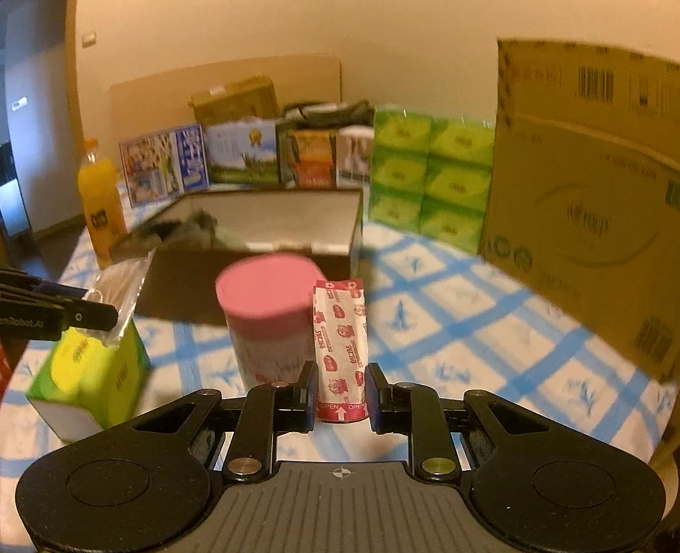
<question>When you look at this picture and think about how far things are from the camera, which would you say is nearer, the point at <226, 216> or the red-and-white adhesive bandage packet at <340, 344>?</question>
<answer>The red-and-white adhesive bandage packet at <340, 344></answer>
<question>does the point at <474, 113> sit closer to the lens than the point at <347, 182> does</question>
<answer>No</answer>
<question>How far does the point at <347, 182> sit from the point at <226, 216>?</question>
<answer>32.3 cm</answer>
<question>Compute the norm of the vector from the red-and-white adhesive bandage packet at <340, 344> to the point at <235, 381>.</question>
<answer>23.4 cm</answer>
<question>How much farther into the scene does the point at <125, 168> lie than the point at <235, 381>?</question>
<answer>49.2 cm</answer>
